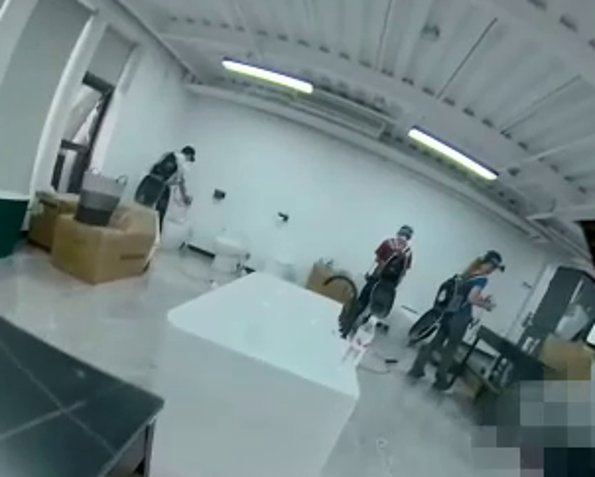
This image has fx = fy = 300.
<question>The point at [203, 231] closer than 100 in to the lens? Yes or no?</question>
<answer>No.</answer>
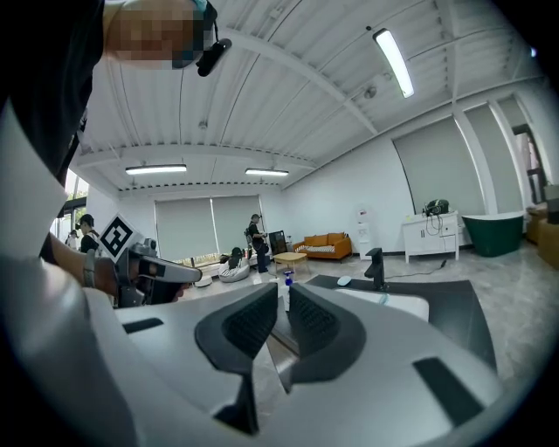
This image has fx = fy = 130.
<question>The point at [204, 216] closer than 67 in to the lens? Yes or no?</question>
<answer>No.</answer>
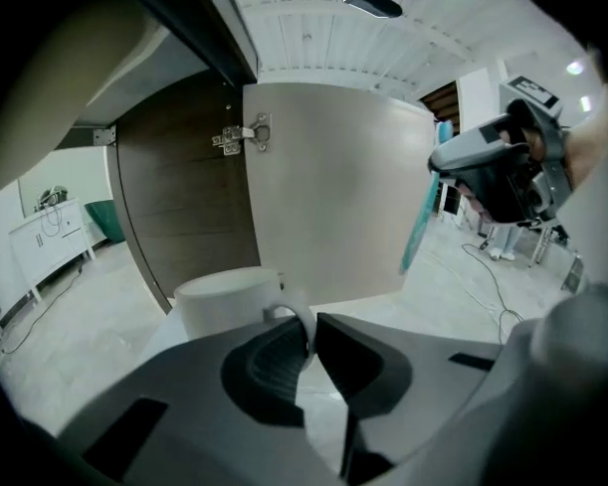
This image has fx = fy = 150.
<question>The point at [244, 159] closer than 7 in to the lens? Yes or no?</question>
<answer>No.</answer>
